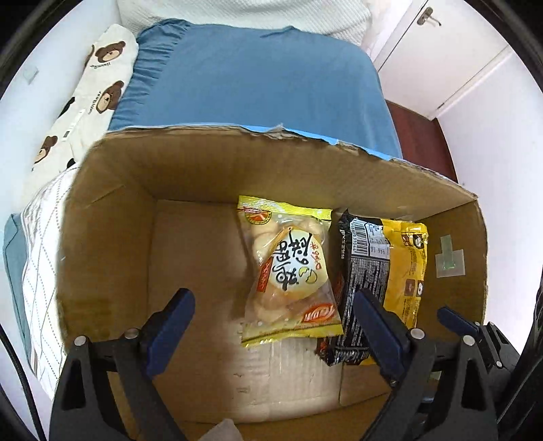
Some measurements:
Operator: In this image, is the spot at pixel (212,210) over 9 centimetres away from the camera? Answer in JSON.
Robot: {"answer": true}
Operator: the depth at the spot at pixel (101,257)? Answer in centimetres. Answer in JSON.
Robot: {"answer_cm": 9.8}
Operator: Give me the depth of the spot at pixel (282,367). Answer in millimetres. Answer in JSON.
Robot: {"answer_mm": 173}
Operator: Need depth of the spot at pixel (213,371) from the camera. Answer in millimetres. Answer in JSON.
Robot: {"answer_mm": 158}
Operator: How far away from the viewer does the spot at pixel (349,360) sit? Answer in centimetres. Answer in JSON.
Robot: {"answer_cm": 16.4}
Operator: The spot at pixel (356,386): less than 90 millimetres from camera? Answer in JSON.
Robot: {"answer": false}
